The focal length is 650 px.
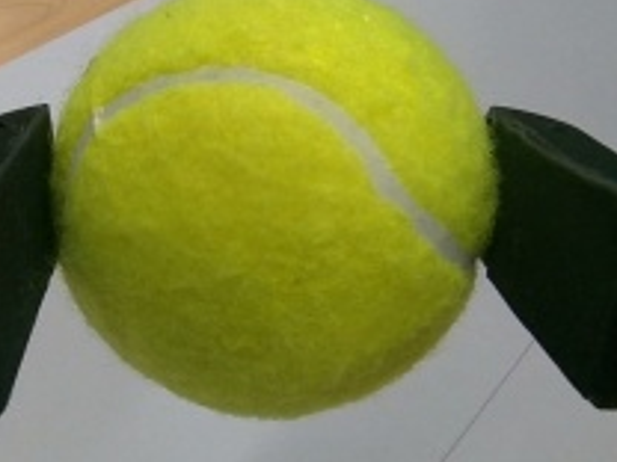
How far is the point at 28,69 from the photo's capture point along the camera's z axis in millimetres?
348

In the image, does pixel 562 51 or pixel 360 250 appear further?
pixel 562 51

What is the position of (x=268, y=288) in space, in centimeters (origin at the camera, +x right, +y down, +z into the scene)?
(-0.6, 0.8, 8.8)

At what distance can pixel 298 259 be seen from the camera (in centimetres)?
8.7

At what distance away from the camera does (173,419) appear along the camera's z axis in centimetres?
25.0

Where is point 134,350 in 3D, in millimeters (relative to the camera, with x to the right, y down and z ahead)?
(-27, 19, 99)

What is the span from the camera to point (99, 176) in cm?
8.9

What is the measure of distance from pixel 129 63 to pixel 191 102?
0.53 inches

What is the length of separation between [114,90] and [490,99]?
341 millimetres

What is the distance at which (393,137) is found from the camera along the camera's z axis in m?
0.09

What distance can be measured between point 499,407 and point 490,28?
0.881 ft

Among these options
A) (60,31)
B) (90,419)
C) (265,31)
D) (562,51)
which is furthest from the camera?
(562,51)

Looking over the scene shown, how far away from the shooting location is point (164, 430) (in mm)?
246

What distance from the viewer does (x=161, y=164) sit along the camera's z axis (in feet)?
0.28

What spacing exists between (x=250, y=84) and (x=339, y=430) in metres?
0.20

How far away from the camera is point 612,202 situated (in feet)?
0.28

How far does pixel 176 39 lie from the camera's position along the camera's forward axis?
0.289 ft

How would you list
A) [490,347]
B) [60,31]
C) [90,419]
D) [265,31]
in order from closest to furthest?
[265,31] < [90,419] < [490,347] < [60,31]

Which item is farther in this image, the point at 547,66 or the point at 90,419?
the point at 547,66

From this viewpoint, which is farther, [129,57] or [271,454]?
[271,454]

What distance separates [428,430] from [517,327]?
0.228 feet

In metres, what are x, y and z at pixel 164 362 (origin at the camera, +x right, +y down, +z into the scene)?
(-0.022, 0.020, 0.097)

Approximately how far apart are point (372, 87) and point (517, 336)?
0.24m
